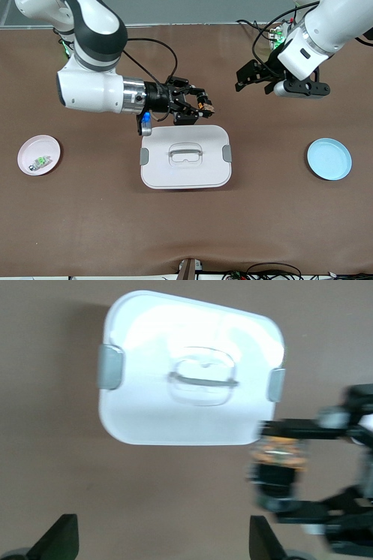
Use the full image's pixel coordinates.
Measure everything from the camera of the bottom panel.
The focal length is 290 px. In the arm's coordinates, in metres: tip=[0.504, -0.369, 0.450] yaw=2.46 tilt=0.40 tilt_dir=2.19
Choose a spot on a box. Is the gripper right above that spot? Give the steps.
Box: at (187, 365)
Where the gripper would land: (90, 413)
Error right in the image ≈ 0.144 m
Error up in the image ≈ 0.090 m
Image right, in the arm's axes = (cos(yaw), sin(yaw)) = (cos(2.46), sin(2.46)) = (-0.777, 0.630)
Image up, in the arm's axes = (-sin(yaw), cos(yaw)) = (-0.630, -0.777)
Move = error right × image right + error up × image up = 0.144 × (-0.777, 0.630) + 0.090 × (-0.630, -0.777) = (-0.169, 0.021) m
New position = tip + move = (0.504, -0.369) + (-0.169, 0.021) = (0.335, -0.348) m
Distance to move = √((-0.169)² + 0.021²) = 0.170 m
Lined up (within 0.02 m)? 0.170 ≥ 0.02, so no
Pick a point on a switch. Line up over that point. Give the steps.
Switch: at (281, 456)
Where the gripper would land: (90, 413)
Error right in the image ≈ 0.143 m
Error up in the image ≈ 0.004 m
Image right, in the arm's axes = (cos(yaw), sin(yaw)) = (cos(2.46), sin(2.46)) = (-0.777, 0.630)
Image up, in the arm's axes = (-sin(yaw), cos(yaw)) = (-0.630, -0.777)
Move = error right × image right + error up × image up = 0.143 × (-0.777, 0.630) + 0.004 × (-0.630, -0.777) = (-0.114, 0.087) m
New position = tip + move = (0.504, -0.369) + (-0.114, 0.087) = (0.390, -0.282) m
Distance to move = √((-0.114)² + 0.087²) = 0.143 m
Lined up before the move (within 0.02 m)? 0.143 ≥ 0.02, so no
